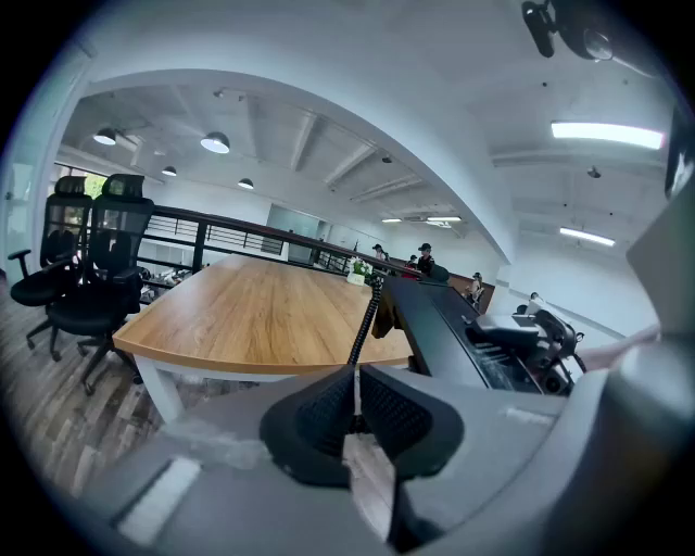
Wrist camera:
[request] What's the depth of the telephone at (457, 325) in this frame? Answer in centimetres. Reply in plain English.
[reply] Measured from the camera, the telephone at (457, 325) is 15.5 centimetres away.
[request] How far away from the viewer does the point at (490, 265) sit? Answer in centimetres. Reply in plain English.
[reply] The z-distance from the camera to the point at (490, 265) is 373.6 centimetres.
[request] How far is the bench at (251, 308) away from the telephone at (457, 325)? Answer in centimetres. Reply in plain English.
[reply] The actual distance between the bench at (251, 308) and the telephone at (457, 325) is close to 46.2 centimetres.
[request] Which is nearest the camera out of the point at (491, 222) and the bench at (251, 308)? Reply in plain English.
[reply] Depth-wise, of the point at (491, 222) and the bench at (251, 308), the nearer is the bench at (251, 308).
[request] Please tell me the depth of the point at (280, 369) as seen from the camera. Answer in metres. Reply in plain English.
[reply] Along the camera's viewing axis, the point at (280, 369) is 0.262 metres out.
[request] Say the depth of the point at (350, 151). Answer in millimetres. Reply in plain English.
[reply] Measured from the camera, the point at (350, 151) is 3212 millimetres away.
